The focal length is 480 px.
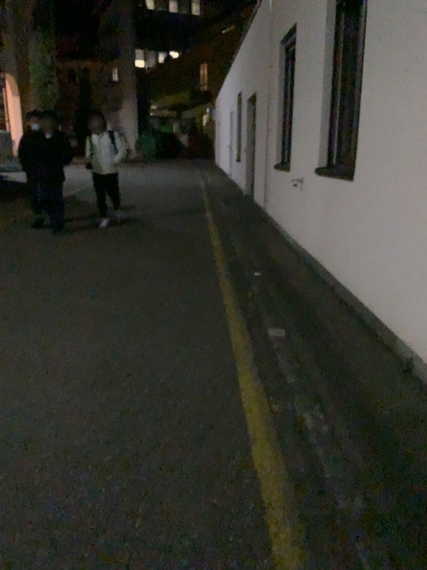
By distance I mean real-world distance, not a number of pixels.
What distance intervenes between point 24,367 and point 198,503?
1.55m

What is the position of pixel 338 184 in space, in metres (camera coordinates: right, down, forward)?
(1.09, -0.82, 4.14)

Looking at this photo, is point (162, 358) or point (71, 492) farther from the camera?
point (162, 358)

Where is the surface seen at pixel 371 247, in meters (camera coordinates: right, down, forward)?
(1.12, -0.22, 3.38)

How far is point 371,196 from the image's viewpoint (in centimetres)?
337

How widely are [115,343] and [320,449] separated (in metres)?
1.65

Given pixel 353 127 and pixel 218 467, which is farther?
pixel 353 127

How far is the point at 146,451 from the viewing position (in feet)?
7.12

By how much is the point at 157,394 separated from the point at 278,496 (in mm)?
953

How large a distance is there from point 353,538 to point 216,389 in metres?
1.19

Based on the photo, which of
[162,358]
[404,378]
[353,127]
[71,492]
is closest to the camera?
[71,492]

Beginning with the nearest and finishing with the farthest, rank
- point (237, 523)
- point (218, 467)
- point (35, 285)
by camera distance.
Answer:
point (237, 523)
point (218, 467)
point (35, 285)

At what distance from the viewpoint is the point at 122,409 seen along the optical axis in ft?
8.19

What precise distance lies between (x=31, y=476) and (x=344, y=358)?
1.95m

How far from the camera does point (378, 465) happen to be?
81.3 inches

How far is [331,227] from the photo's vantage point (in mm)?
4332

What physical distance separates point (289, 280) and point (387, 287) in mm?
1609

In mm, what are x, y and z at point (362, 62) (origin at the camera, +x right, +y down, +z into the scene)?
(1116, -1609, 3551)

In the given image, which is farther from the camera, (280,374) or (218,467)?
(280,374)

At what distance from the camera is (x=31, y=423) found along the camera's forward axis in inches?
93.0

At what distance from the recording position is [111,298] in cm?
419

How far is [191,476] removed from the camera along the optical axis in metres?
2.03

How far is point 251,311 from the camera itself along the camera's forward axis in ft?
13.0
